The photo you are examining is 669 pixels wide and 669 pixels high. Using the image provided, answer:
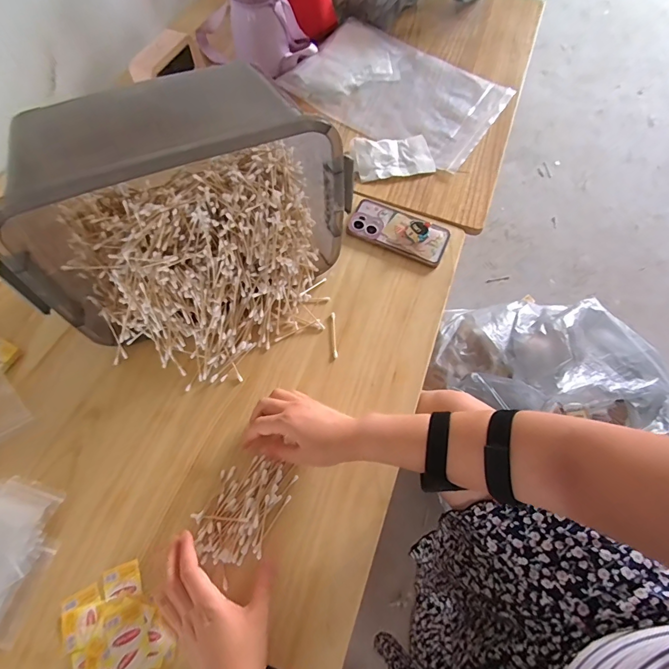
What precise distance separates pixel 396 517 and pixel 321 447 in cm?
65.1

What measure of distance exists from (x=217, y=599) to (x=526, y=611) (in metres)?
0.334

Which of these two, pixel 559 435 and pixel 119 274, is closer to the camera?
pixel 559 435

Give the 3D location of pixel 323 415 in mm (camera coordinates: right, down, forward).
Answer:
(-12, 93, 452)

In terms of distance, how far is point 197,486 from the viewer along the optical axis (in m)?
0.484

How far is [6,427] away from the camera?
0.489 metres

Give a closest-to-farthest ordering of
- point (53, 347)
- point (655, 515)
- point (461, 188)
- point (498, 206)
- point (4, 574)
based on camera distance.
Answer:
point (655, 515)
point (4, 574)
point (53, 347)
point (461, 188)
point (498, 206)

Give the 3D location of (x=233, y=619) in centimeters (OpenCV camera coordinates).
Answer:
(-9.9, 27.9, 38.3)

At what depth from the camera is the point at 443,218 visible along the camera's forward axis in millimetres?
679

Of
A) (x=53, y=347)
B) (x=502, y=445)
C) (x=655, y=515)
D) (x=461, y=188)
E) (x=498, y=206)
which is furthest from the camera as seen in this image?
(x=498, y=206)

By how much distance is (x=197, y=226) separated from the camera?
1.666 feet

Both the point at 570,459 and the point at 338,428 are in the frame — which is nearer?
the point at 570,459

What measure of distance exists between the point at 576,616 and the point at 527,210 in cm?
137.3

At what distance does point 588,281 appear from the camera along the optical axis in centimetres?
120.8

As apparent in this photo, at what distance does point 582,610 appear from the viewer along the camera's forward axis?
1.306ft

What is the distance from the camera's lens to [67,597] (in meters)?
0.430

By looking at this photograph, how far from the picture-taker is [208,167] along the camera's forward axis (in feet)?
1.760

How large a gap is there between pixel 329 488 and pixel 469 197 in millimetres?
538

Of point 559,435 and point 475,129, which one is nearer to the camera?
point 559,435

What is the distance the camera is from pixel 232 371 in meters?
0.543

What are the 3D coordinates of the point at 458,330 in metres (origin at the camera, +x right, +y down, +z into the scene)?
(0.314, -0.010, 0.997)

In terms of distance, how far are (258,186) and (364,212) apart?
197 millimetres

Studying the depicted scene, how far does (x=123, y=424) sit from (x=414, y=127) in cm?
73.3
